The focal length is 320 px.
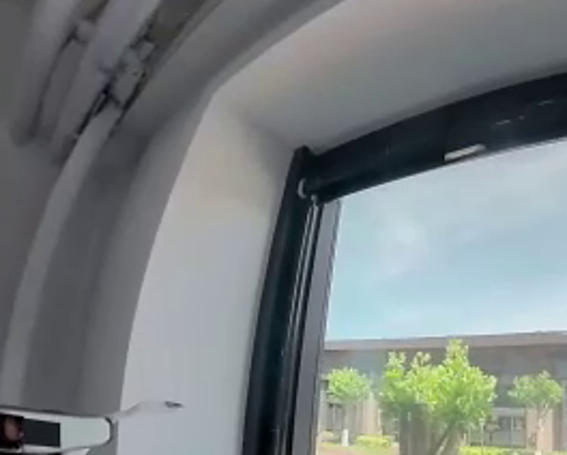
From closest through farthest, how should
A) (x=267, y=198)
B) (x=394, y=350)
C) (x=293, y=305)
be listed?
1. (x=394, y=350)
2. (x=293, y=305)
3. (x=267, y=198)

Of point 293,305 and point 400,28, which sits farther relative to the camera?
point 293,305

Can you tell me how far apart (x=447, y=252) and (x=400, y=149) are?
23.1 centimetres

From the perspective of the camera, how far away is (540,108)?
0.43 meters

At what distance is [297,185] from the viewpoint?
2.774ft

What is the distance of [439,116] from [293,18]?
0.35 metres

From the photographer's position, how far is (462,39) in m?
0.50

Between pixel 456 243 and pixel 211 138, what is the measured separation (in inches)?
22.28

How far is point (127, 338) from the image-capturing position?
1.849 feet

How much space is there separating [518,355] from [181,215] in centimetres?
67.2

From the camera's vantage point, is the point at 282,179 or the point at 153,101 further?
the point at 153,101

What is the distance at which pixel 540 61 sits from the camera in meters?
0.47

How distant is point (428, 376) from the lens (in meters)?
0.51

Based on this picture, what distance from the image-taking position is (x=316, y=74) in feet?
2.23

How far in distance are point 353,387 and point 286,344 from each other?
6.72 inches

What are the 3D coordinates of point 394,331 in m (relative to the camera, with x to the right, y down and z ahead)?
(0.216, 0.210, 0.612)

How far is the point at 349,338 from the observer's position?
2.275 feet

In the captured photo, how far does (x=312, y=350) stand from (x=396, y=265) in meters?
0.27

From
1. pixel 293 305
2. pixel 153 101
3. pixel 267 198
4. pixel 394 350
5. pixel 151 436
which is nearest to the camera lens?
pixel 151 436

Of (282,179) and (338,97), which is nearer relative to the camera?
(338,97)

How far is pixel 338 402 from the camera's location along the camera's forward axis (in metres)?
0.64

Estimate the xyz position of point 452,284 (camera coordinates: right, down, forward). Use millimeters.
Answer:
(316, 101, 557)

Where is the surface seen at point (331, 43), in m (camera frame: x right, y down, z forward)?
(0.069, -0.347, 0.606)
